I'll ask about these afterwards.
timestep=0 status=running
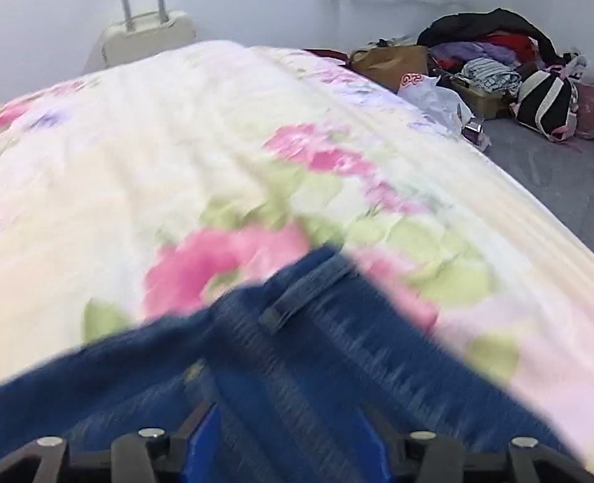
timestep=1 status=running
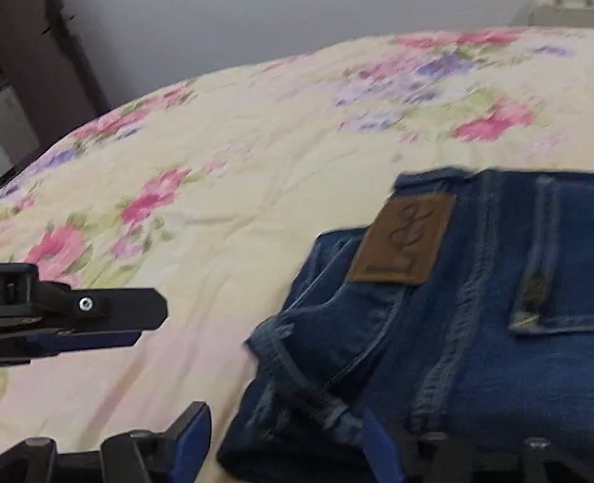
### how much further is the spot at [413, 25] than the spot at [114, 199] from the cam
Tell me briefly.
Just about 1.243 m.

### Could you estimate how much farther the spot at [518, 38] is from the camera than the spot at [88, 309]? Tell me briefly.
The spot at [518, 38] sits 0.610 m further back.

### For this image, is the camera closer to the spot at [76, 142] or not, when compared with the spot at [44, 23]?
yes

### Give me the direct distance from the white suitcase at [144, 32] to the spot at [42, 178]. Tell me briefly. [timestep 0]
Best guess: 1.343 m.

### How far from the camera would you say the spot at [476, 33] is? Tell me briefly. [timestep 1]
Somewhere near 0.850 m.

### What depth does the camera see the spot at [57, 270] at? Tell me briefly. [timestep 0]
0.343 m from the camera.

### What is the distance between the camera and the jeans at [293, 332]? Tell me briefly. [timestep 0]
The camera is 0.238 m from the jeans at [293, 332].

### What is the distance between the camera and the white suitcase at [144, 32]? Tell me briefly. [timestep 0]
About 1.571 m.

